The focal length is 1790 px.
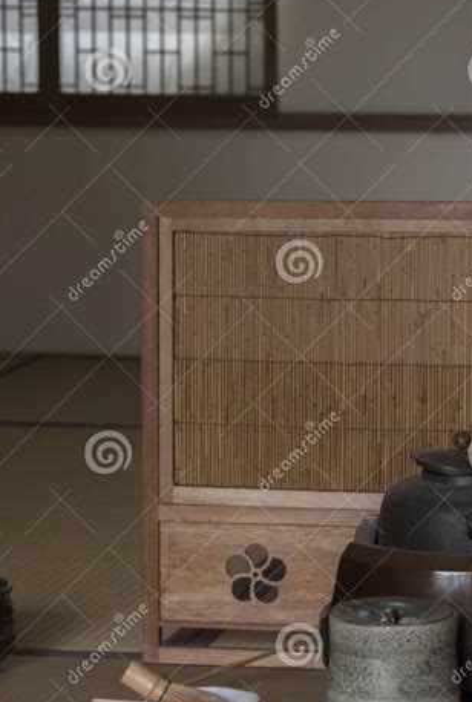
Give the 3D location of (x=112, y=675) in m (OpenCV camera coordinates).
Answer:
(-0.22, 0.58, 3.18)

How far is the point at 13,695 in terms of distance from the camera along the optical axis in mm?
3061

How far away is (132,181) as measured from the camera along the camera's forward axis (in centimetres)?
729

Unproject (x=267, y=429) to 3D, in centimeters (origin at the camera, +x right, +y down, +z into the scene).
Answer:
(6, 14, 325)

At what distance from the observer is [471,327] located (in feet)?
10.4

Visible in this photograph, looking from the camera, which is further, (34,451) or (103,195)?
(103,195)

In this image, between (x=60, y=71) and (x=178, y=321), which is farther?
(x=60, y=71)

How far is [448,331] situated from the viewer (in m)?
3.19

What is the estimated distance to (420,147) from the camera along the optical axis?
716 cm

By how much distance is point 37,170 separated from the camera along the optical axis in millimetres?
7320

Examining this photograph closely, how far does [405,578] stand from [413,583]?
0.01 metres

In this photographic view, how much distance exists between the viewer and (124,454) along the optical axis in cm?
528

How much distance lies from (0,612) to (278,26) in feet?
14.1

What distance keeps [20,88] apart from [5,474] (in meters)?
2.75

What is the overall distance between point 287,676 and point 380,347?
0.61 metres

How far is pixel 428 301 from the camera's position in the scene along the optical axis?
319 centimetres

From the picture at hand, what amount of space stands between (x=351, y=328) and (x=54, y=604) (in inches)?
34.8

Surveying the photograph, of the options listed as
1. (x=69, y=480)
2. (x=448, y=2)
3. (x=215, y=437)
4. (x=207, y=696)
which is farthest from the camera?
(x=448, y=2)

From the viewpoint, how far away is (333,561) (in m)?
3.24

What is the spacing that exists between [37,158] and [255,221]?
13.9ft

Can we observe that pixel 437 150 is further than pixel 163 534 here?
Yes

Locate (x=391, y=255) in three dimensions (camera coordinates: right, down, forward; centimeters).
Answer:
(28, -17, 319)

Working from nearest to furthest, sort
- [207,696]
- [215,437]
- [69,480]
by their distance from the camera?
[207,696]
[215,437]
[69,480]
